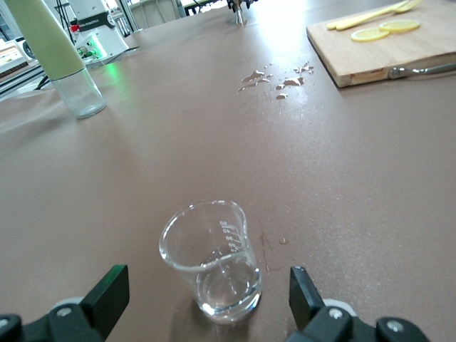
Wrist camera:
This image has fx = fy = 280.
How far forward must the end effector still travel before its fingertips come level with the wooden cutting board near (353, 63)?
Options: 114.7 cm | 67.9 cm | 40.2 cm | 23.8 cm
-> 23.8 cm
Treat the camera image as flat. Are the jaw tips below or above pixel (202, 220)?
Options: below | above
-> below
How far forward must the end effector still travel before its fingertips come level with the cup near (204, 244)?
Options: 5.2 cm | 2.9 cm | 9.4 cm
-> 5.2 cm
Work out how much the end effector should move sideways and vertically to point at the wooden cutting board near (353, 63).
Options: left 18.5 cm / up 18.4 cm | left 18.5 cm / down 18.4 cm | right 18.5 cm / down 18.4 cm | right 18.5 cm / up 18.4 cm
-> right 18.5 cm / up 18.4 cm
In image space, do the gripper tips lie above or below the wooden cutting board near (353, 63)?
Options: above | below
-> below
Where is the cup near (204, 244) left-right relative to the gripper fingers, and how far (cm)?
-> Left 0.8 cm.
